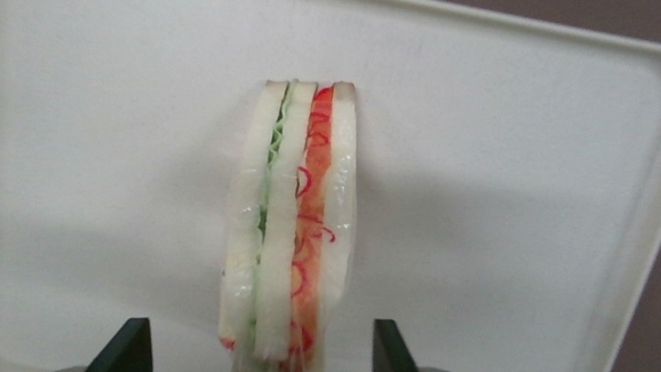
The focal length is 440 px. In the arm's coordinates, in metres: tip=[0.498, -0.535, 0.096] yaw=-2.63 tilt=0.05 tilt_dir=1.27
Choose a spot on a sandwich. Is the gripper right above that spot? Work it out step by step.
Sandwich: at (289, 240)
Going straight down, the gripper lands at: (265, 331)
Gap right in the image ≈ 0.009 m
Gap up in the image ≈ 0.030 m
Image right, in the arm's axes = (cos(yaw), sin(yaw)) = (cos(-2.63), sin(-2.63)) = (-0.872, -0.490)
Image up, in the arm's axes = (-sin(yaw), cos(yaw)) = (0.490, -0.872)
Move = gap right × image right + gap up × image up = 0.009 × (-0.872, -0.490) + 0.030 × (0.490, -0.872) = (0.007, -0.031) m
Goal = tip + move = (0.498, -0.535) + (0.007, -0.031) = (0.505, -0.566) m
Length of the move = √(0.007² + (-0.031)²) = 0.032 m
Lined up (within 0.02 m)? 0.032 ≥ 0.02, so no
